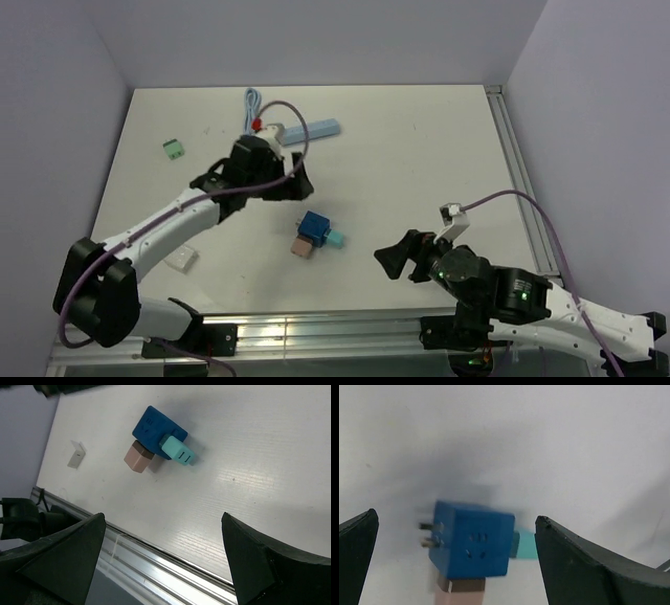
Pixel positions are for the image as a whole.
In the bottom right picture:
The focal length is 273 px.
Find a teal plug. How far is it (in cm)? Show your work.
Position in the image: (525, 544)
Endpoints: (524, 529), (524, 558)
Size in the image = 558 - 529 = 29 px
True size: about 2.9 cm
Distance from the camera = focal length * true size / size in the image = 273 * 2.9 / 29 = 27.3 cm
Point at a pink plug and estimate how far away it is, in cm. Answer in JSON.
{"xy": [458, 604], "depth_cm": 23.9}
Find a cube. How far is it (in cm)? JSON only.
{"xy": [473, 539], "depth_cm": 22.9}
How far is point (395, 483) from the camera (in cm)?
25.8
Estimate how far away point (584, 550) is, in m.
0.096
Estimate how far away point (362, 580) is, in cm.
13.0
